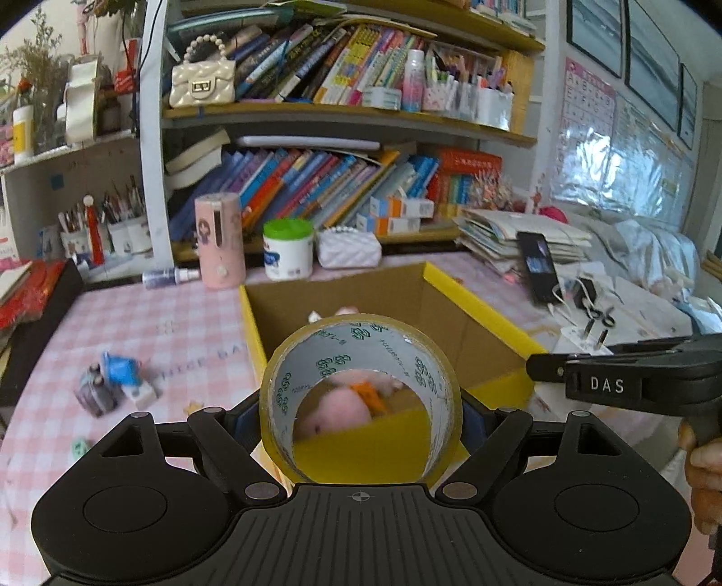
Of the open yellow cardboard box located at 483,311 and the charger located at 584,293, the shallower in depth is the open yellow cardboard box.
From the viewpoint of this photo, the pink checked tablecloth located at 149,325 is 46.8cm away.
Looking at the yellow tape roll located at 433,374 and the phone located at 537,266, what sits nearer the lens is the yellow tape roll.
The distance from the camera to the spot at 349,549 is 4.5cm.
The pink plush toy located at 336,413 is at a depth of 30.1cm.
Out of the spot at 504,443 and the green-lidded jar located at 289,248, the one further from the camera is the green-lidded jar located at 289,248.
